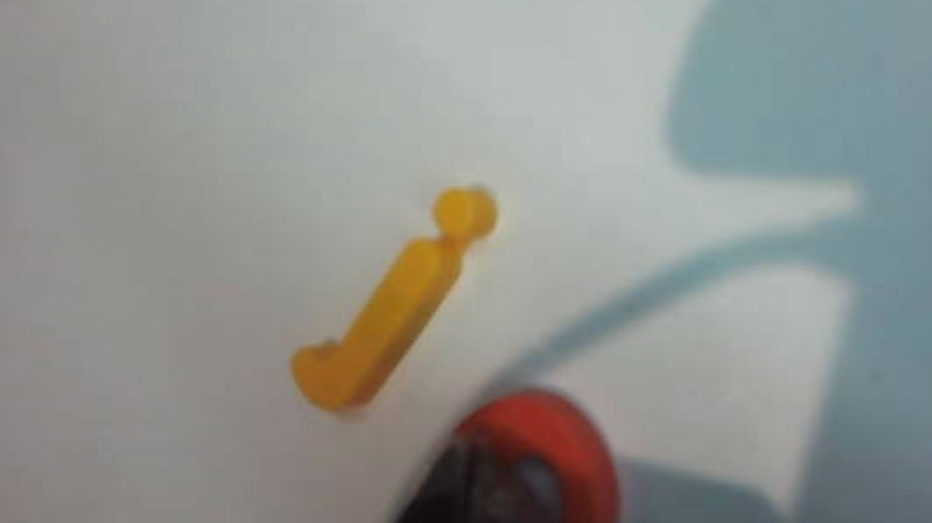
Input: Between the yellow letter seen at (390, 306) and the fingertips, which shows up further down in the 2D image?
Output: the fingertips
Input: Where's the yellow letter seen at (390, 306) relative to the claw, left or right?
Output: left
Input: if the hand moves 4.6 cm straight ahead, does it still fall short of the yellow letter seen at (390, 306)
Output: no
